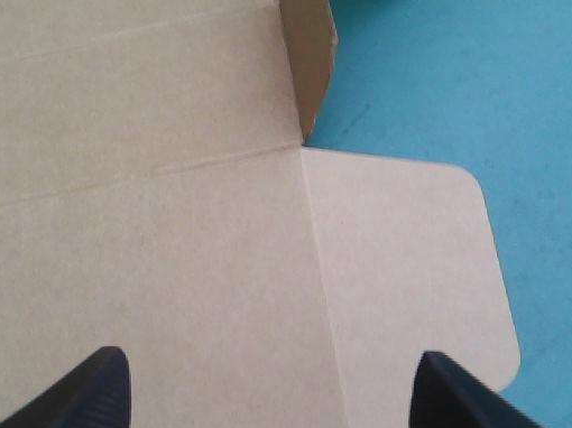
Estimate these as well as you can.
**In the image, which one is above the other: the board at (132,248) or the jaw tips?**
The board at (132,248)

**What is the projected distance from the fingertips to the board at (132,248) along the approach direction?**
21.4 cm

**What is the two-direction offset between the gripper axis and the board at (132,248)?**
Left: 8.3 cm, down: 5.0 cm

